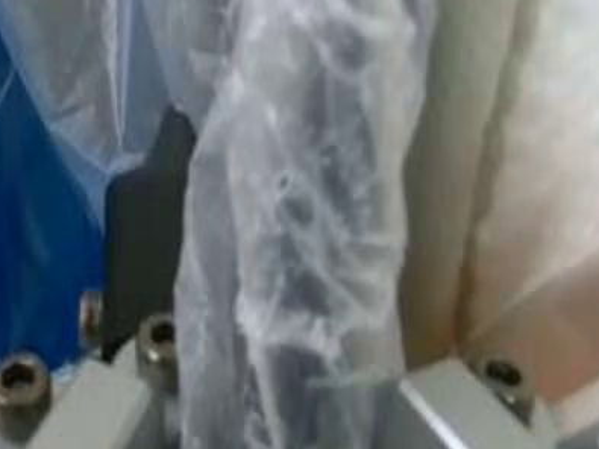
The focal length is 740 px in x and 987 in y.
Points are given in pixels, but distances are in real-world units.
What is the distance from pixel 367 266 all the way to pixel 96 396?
0.116 ft

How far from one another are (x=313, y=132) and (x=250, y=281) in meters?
0.02

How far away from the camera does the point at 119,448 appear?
0.272 feet

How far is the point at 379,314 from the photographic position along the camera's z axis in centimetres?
9.6

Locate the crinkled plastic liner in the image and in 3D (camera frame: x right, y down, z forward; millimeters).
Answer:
(302, 114), at (0, -10, 92)

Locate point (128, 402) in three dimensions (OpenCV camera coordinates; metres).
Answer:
(-0.021, 0.016, 0.088)

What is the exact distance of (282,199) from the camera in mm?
93

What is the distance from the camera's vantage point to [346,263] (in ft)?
0.31

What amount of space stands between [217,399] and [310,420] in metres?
0.01

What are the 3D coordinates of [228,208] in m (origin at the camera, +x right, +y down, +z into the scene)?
(-0.009, -0.002, 0.094)

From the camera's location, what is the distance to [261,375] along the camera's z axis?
0.306 ft

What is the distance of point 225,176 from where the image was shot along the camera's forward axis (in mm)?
94

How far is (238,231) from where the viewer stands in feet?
0.31

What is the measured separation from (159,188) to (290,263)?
4.1cm

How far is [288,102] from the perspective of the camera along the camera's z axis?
0.09 metres
